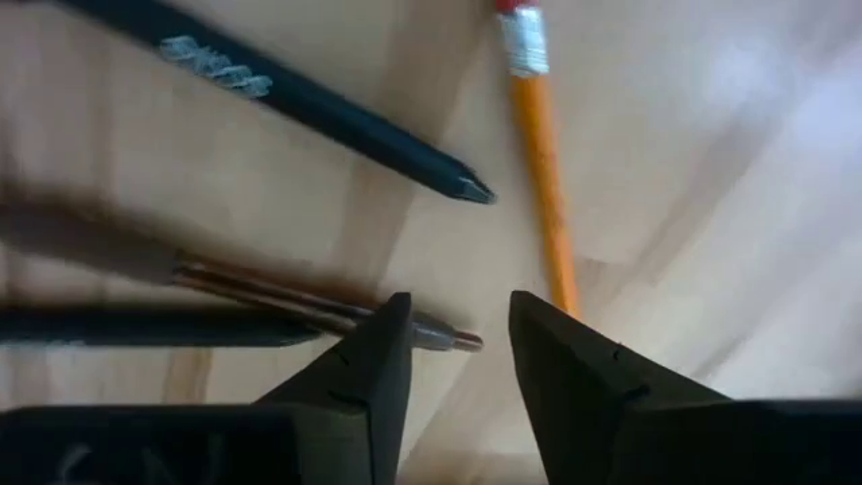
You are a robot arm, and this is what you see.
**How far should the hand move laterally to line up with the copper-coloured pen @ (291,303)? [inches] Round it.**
left 2 in

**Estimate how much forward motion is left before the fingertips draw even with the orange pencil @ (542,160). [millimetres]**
approx. 23 mm

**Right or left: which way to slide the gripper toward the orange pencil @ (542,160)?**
right

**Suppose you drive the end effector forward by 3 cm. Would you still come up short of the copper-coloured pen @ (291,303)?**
nope

